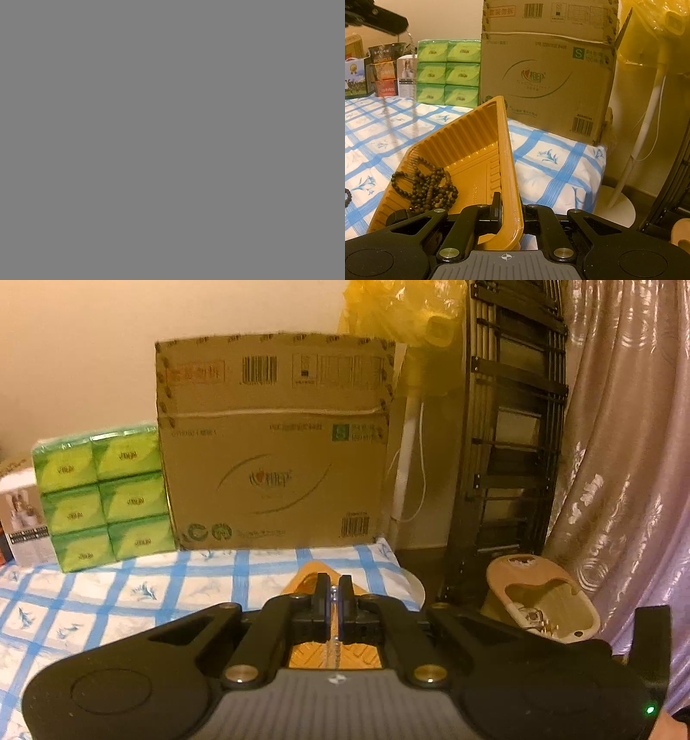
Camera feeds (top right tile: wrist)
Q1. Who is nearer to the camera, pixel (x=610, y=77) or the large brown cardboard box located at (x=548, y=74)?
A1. pixel (x=610, y=77)

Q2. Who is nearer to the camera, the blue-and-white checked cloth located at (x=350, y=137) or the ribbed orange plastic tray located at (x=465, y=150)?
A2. ribbed orange plastic tray

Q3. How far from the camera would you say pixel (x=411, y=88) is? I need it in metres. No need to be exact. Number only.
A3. 0.71

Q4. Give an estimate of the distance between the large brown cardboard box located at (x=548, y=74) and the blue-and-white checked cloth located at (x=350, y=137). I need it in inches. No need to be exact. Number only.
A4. 24

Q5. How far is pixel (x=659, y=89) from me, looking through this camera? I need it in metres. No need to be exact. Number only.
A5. 0.61

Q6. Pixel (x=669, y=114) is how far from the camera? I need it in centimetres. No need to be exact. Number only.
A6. 75

